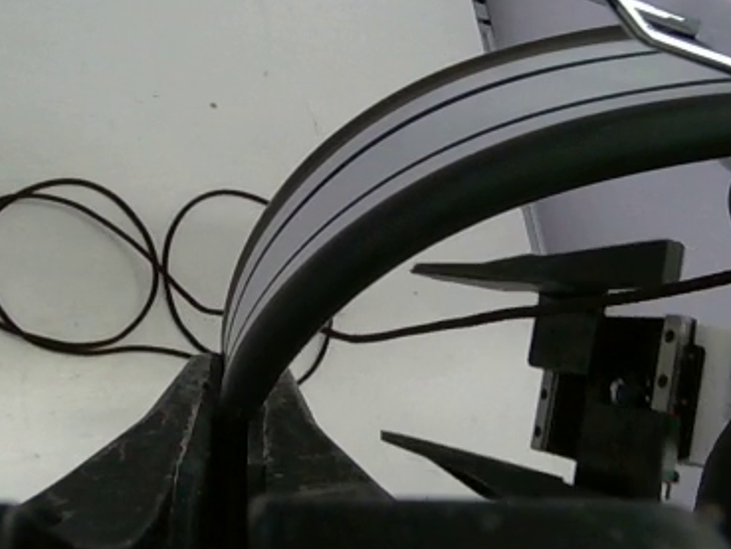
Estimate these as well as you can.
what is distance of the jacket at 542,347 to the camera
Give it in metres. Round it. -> No jacket visible
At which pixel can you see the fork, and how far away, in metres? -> Can't see any fork
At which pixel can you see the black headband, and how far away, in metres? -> 444,133, 0.10 m
